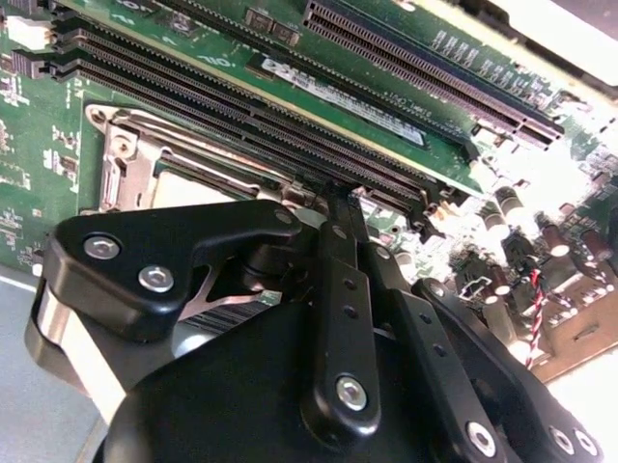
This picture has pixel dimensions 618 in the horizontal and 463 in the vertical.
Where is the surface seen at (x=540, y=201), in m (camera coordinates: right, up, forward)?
(0.091, 0.011, 0.149)

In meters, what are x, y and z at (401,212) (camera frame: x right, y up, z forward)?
(0.037, 0.007, 0.152)

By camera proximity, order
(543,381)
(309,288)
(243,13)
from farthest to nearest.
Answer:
1. (543,381)
2. (243,13)
3. (309,288)

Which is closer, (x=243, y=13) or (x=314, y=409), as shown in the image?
(x=314, y=409)

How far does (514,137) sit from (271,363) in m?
0.12

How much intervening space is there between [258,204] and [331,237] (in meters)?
0.02

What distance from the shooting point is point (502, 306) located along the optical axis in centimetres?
17.7

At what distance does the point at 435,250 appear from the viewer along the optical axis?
6.68 inches

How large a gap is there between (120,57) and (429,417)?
5.33 inches

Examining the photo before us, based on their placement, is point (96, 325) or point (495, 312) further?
point (495, 312)

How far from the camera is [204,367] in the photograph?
0.06 meters

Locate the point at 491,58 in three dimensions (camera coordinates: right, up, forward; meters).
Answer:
(0.057, 0.053, 0.118)

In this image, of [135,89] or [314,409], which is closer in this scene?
[314,409]

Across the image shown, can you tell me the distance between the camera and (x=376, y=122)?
0.11 meters

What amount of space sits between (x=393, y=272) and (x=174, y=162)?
0.09m

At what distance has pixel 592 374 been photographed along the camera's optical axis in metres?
0.15

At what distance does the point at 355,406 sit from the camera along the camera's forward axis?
0.201 ft

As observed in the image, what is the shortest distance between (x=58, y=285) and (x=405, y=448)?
0.224 ft

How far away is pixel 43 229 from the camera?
0.19 m

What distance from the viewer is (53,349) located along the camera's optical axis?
79mm

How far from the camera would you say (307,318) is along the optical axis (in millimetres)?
84

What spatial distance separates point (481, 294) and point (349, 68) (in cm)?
11.5

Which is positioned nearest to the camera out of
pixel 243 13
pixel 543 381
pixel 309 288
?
pixel 309 288
